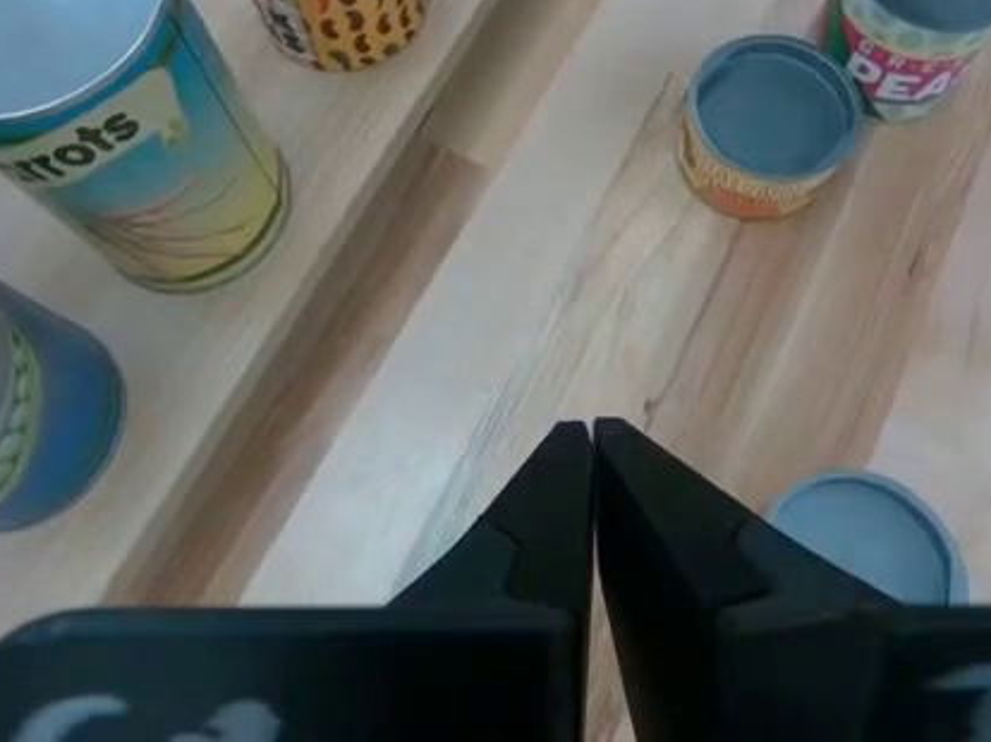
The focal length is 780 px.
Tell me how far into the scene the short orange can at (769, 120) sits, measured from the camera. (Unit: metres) The depth is 0.295 metres.
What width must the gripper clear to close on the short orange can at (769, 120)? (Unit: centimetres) roughly 7.2 centimetres
